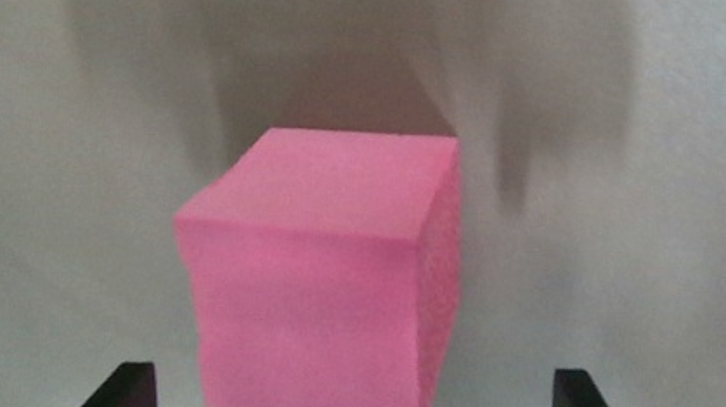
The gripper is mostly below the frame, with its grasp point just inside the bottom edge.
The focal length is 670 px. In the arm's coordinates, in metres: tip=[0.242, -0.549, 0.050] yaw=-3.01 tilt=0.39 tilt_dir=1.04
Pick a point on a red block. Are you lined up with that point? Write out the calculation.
Red block: pixel (317, 250)
Going straight down, the gripper lands at: (356, 403)
Error right in the picture ≈ -0.005 m
Error up in the picture ≈ 0.046 m
Picture right, in the arm's axes = (cos(yaw), sin(yaw)) = (cos(-3.01), sin(-3.01)) = (-0.991, -0.131)
Picture up, in the arm's axes = (-sin(yaw), cos(yaw)) = (0.131, -0.991)
Move = error right × picture right + error up × picture up = -0.005 × (-0.991, -0.131) + 0.046 × (0.131, -0.991) = (0.011, -0.045) m
New position = tip + move = (0.242, -0.549) + (0.011, -0.045) = (0.253, -0.594) m
Length of the move = √(0.011² + (-0.045)²) = 0.046 m
Lined up (within 0.02 m)? 0.046 ≥ 0.02, so no
